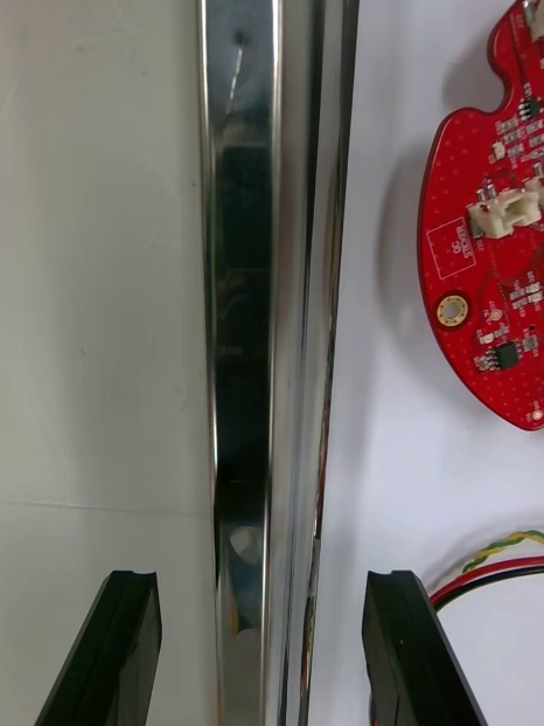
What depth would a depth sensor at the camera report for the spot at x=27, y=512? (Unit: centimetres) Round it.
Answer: 14 cm
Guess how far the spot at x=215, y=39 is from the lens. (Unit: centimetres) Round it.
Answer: 6 cm
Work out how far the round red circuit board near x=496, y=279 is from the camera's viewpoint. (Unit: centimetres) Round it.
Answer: 9 cm
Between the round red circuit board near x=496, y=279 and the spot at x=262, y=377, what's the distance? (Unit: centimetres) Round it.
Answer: 5 cm
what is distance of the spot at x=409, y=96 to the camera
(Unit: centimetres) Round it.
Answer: 9 cm
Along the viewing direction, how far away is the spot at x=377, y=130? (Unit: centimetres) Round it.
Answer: 9 cm
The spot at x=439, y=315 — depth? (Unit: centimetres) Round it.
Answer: 9 cm
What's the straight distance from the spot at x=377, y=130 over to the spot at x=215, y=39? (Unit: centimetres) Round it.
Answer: 4 cm
